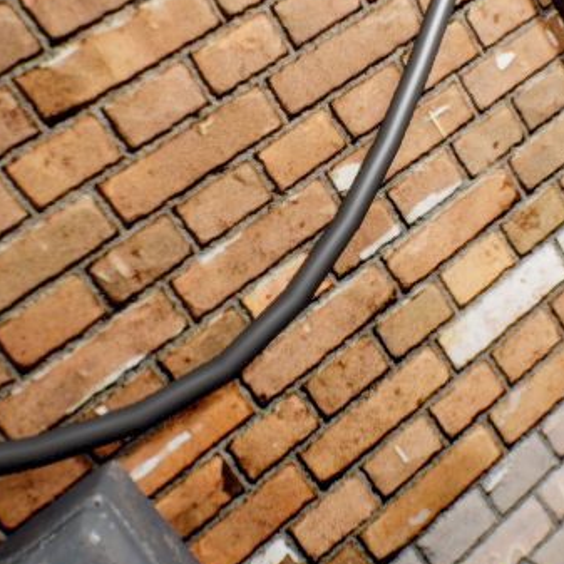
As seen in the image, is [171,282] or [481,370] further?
[481,370]

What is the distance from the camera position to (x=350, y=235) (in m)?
0.86

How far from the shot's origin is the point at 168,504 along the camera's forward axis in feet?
3.14

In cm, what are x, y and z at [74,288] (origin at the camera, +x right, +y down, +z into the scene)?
(-31, 0, 86)

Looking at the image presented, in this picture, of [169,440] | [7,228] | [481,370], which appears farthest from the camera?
[481,370]

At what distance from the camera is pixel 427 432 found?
102 centimetres

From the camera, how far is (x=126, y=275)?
34.4 inches

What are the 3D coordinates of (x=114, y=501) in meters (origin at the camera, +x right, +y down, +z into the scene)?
(-0.23, 0.29, 0.84)

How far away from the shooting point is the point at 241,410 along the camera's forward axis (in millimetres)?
955

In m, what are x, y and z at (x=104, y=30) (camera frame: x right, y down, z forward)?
(-0.26, -0.37, 0.77)

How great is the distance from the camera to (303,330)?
95 centimetres

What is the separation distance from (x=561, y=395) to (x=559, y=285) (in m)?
0.22

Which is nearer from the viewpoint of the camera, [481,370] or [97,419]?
[97,419]

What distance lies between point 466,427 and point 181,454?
51 centimetres

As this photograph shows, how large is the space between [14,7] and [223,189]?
39cm

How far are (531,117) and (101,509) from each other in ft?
3.14

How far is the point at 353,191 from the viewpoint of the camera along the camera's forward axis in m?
0.85

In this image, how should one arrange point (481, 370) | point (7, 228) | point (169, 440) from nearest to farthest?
point (7, 228)
point (169, 440)
point (481, 370)

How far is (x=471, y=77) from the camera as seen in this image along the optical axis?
36.2 inches

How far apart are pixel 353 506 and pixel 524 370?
0.40 meters

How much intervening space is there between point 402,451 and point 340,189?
48 cm

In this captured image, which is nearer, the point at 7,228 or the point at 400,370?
the point at 7,228

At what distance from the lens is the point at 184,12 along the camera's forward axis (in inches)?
31.0
